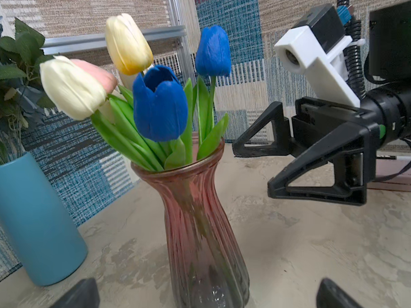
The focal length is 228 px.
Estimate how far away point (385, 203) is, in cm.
41.4
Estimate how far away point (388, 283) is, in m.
0.291
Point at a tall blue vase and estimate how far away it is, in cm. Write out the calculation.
Position in the image: (32, 220)
Edge pixels: (3, 164), (66, 277)
Span in pixels = √((66 − 3)² + (277 − 164)²) = 129 px
Physical span ≈ 21.0 cm
Distance = focal length × physical span / span in pixels = 228 × 21.0 / 129 = 37.1 cm
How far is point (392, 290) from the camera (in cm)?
28.3
